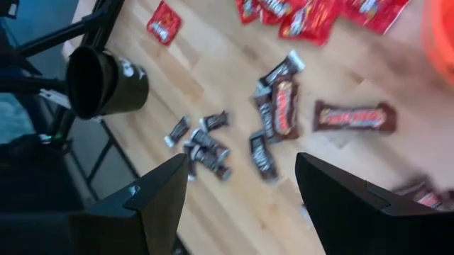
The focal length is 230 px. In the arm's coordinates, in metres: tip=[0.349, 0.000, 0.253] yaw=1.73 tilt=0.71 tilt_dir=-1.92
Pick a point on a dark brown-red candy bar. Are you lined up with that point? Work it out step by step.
Dark brown-red candy bar: pixel (335, 117)
Going straight down, the gripper lands at: (344, 133)
Error right in the image ≈ -0.009 m
Error up in the image ≈ 0.021 m
Image right, in the arm's axes = (cos(yaw), sin(yaw)) = (cos(1.73), sin(1.73)) = (-0.159, 0.987)
Image up, in the arm's axes = (-sin(yaw), cos(yaw)) = (-0.987, -0.159)
Move = error right × image right + error up × image up = -0.009 × (-0.159, 0.987) + 0.021 × (-0.987, -0.159) = (-0.019, -0.012) m
Goal = tip + move = (0.349, 0.000) + (-0.019, -0.012) = (0.330, -0.012) m
Distance to move = √((-0.019)² + (-0.012)²) = 0.022 m
Lined up (within 0.02 m)? 0.022 ≥ 0.02, so no
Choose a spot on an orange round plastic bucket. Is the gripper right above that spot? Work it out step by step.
Orange round plastic bucket: pixel (438, 32)
Going straight down, the gripper lands at: (344, 133)
Error right in the image ≈ 0.081 m
Error up in the image ≈ 0.085 m
Image right, in the arm's axes = (cos(yaw), sin(yaw)) = (cos(1.73), sin(1.73)) = (-0.159, 0.987)
Image up, in the arm's axes = (-sin(yaw), cos(yaw)) = (-0.987, -0.159)
Move = error right × image right + error up × image up = 0.081 × (-0.159, 0.987) + 0.085 × (-0.987, -0.159) = (-0.097, 0.066) m
Goal = tip + move = (0.349, 0.000) + (-0.097, 0.066) = (0.252, 0.066) m
Distance to move = √((-0.097)² + 0.066²) = 0.117 m
Lined up (within 0.02 m)? 0.117 ≥ 0.02, so no
